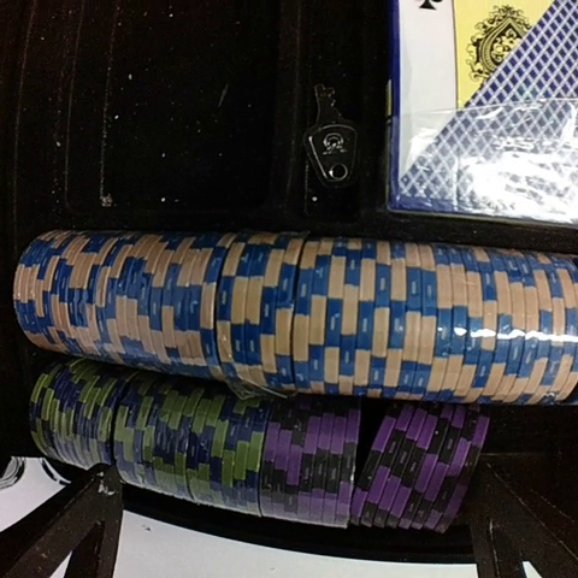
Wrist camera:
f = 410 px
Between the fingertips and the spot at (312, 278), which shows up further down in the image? The fingertips
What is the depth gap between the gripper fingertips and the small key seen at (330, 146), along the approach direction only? 6.0 cm
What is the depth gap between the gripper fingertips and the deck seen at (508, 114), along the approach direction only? 3.5 cm
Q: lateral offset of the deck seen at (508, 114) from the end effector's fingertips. 5.3 cm right
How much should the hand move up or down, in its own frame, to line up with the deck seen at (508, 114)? 8.8 cm up
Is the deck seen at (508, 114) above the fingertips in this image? Yes
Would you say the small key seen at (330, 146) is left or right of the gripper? Right
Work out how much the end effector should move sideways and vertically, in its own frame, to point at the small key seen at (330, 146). 1.0 cm right, 7.4 cm up
